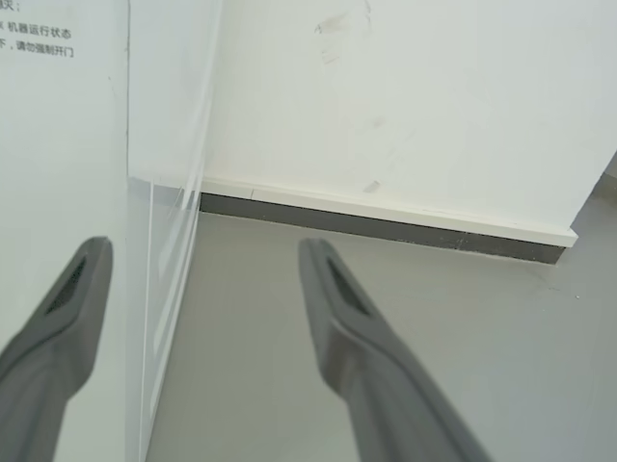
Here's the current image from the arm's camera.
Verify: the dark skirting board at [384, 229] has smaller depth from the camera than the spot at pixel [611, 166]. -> Yes
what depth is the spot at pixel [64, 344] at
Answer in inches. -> Approximately 3.0 in
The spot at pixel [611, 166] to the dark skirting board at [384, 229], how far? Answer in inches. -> Approximately 28.5 in
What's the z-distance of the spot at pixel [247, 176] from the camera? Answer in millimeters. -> Approximately 910 mm
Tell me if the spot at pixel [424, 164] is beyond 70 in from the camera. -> No
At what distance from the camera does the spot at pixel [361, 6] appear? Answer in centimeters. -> Approximately 75.8 cm
